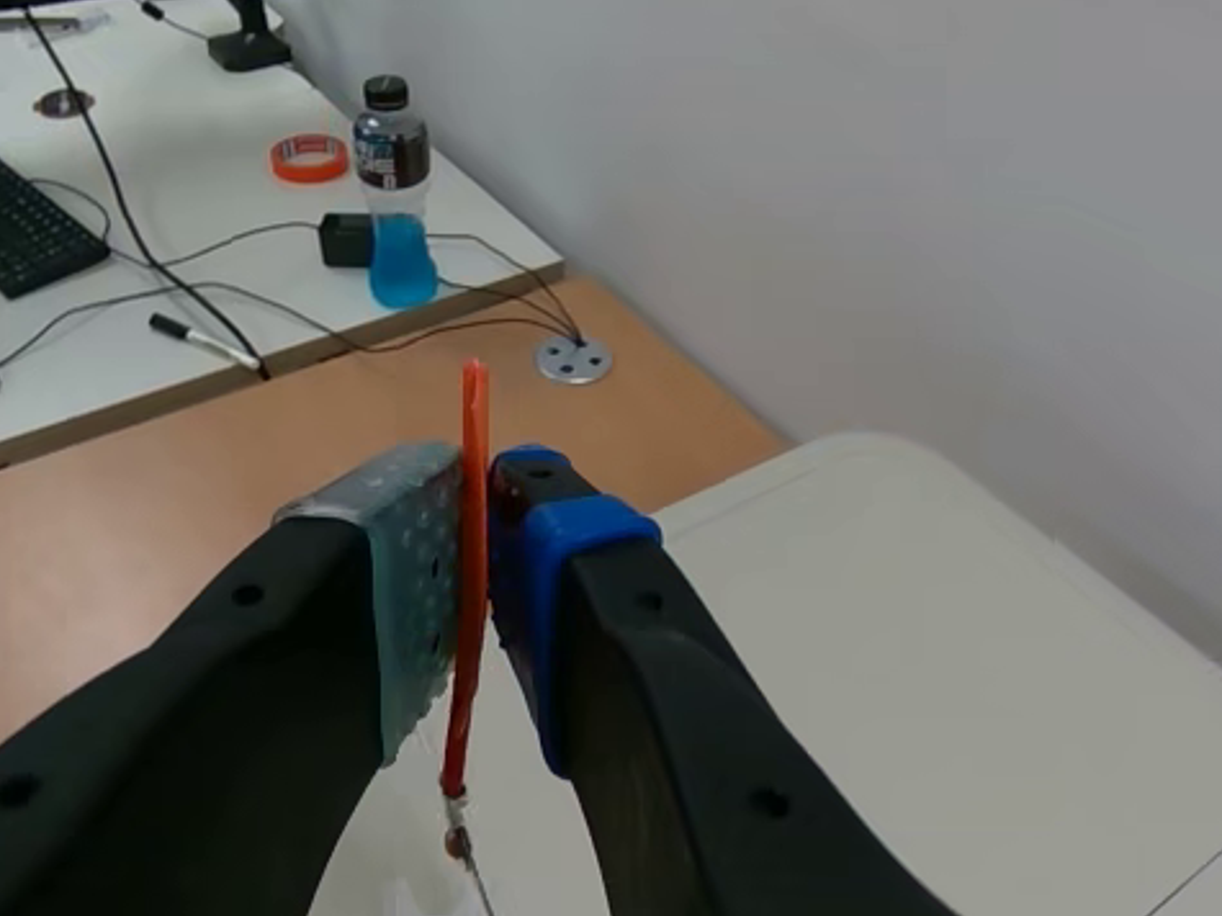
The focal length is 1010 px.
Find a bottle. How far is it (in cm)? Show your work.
Location: (392, 137)
Edge pixels: (384, 75), (407, 306)
Size in pixels = sqrt((407 - 384)^2 + (306 - 75)^2) = 232 px
Actual size: about 22.3 cm
Distance = focal length * actual size / size in pixels = 1010 * 22.3 / 232 = 97.1 cm
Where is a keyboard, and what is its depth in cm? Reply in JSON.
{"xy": [14, 235], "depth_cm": 103.7}
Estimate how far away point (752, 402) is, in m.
0.92
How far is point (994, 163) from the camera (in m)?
0.62
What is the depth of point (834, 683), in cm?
46.0
